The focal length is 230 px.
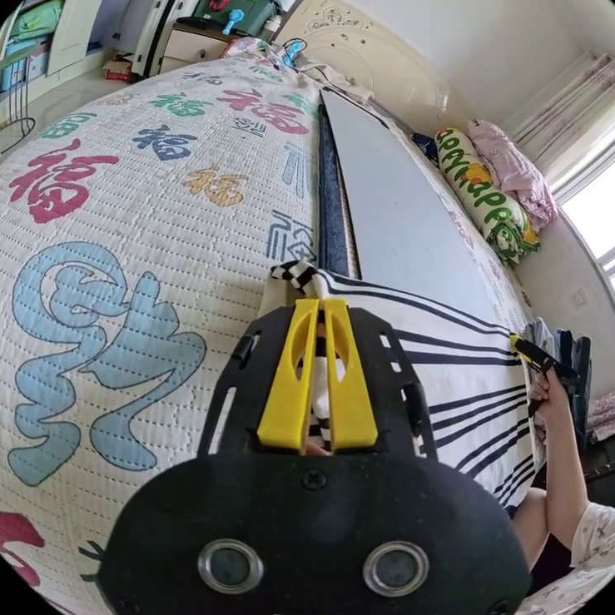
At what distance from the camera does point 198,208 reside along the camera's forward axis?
0.681ft

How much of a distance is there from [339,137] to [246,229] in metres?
0.447

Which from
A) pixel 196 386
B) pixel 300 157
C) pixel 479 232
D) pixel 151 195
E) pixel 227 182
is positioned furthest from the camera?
pixel 479 232

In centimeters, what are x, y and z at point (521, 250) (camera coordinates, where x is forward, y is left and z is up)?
(113.3, -144.3, 37.2)

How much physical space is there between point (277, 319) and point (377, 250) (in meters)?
0.244

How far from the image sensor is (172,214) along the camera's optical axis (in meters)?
0.192

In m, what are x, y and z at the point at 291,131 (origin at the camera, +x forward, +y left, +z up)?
(0.400, 0.037, 0.361)

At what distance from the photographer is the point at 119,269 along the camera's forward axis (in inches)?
5.96

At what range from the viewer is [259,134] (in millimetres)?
329

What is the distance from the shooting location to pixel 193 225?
0.198 m

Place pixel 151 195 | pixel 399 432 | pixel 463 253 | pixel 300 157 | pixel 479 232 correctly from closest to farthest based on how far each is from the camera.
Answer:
pixel 399 432 → pixel 151 195 → pixel 300 157 → pixel 463 253 → pixel 479 232

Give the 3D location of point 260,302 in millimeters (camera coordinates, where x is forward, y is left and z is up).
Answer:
(201, 41, 4)

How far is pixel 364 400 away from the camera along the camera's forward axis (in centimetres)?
7.1

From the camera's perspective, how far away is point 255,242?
0.738 feet

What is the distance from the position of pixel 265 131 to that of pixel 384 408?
0.454 metres

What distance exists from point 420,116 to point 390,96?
31.8 cm

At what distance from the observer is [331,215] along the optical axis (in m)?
0.301

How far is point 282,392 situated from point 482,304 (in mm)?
553

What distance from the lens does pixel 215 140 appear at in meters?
0.273

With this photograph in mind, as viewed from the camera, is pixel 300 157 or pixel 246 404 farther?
pixel 300 157

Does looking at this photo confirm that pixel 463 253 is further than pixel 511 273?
No

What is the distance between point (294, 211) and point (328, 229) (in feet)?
0.157

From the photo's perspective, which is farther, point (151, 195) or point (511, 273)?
point (511, 273)
